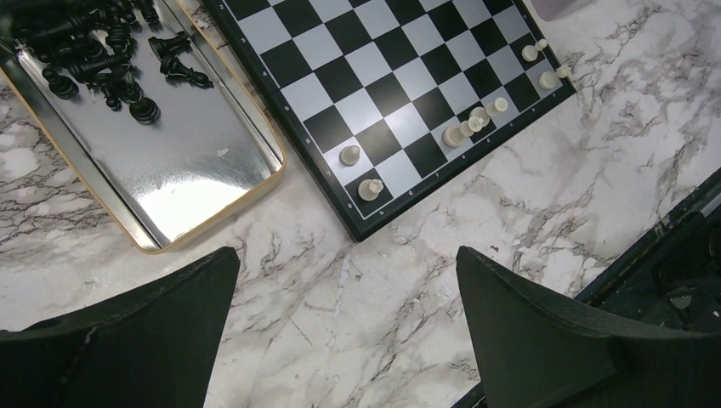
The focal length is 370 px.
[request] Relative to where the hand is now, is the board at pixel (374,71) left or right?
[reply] right
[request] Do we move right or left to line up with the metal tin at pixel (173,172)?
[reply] left
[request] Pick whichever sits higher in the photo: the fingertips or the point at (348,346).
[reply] the fingertips
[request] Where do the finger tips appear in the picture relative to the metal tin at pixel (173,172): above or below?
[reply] below
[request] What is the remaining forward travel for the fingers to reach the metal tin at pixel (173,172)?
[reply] 0.126 metres
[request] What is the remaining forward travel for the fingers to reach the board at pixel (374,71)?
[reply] 0.218 metres
